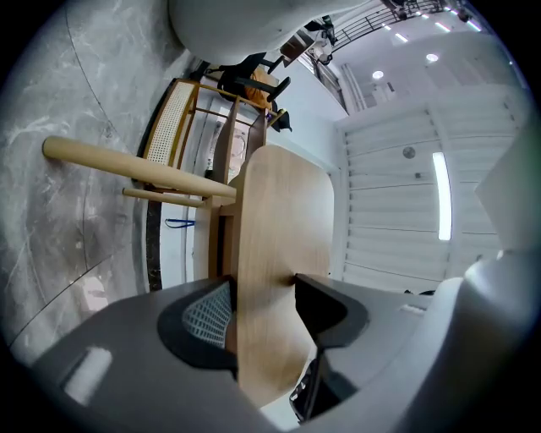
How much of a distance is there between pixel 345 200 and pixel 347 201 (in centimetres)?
8.8

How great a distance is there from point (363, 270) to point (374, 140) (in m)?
2.59

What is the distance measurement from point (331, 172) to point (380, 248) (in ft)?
5.72

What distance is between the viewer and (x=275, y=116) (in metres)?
0.89

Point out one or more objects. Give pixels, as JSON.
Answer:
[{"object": "wooden panel", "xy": [284, 219]}]

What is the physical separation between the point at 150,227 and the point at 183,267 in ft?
1.28

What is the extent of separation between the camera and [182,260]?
844 mm

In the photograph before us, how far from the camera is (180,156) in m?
0.74

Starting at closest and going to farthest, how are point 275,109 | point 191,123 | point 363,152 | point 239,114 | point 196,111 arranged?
point 191,123, point 196,111, point 239,114, point 275,109, point 363,152

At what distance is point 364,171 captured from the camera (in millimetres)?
2140

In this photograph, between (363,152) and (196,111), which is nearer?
(196,111)

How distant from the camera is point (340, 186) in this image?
2.33m

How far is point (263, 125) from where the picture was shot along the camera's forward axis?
79.7 centimetres

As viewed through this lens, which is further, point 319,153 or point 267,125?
point 319,153

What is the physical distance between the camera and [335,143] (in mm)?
2308

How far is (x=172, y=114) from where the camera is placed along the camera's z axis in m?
0.47

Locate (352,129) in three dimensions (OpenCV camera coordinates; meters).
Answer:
(1.920, -1.917, 2.279)

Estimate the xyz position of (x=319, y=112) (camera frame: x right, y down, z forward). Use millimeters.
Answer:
(1012, -1987, 2020)
